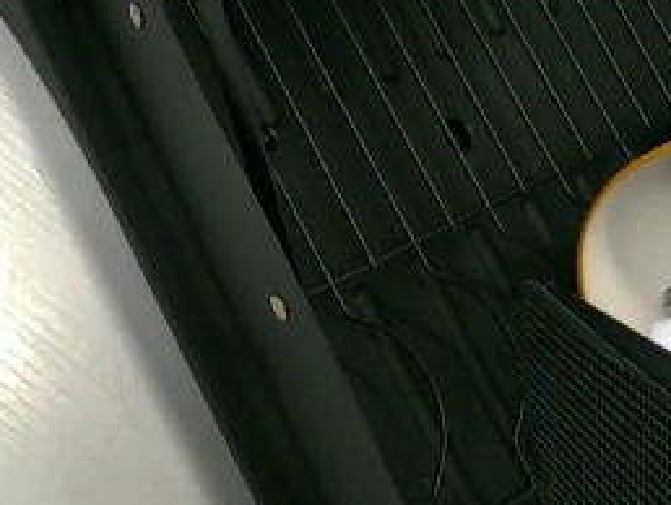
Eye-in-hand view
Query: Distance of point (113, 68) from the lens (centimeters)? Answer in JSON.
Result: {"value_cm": 32.5}
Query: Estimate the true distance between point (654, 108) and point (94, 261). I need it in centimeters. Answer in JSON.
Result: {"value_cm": 25.6}
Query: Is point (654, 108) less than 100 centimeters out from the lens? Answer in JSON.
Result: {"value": true}
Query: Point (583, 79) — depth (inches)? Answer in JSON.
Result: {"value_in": 17.5}
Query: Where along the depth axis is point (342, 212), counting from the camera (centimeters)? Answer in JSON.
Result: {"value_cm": 38.1}
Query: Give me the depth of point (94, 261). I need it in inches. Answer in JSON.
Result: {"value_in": 14.2}
